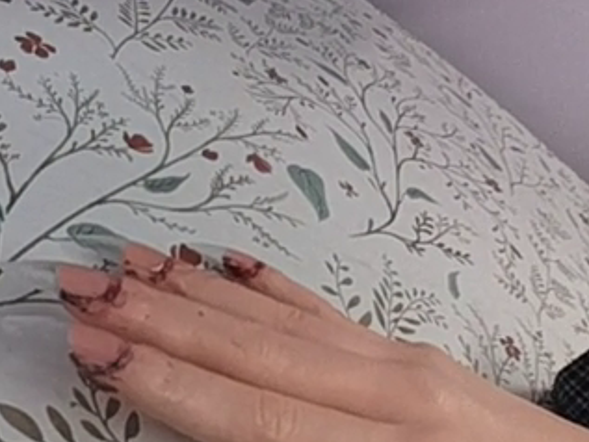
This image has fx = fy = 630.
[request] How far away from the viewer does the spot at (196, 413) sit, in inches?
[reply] 4.8 inches or so.
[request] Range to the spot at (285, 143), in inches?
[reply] It's about 11.0 inches away.
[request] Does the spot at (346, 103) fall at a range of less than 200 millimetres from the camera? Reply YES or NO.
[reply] NO
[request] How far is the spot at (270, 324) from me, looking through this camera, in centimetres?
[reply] Roughly 15.7 centimetres from the viewpoint.
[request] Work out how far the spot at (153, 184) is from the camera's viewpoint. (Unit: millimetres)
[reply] 203 millimetres, roughly.
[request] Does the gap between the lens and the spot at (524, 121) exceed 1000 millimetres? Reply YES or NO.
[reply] NO
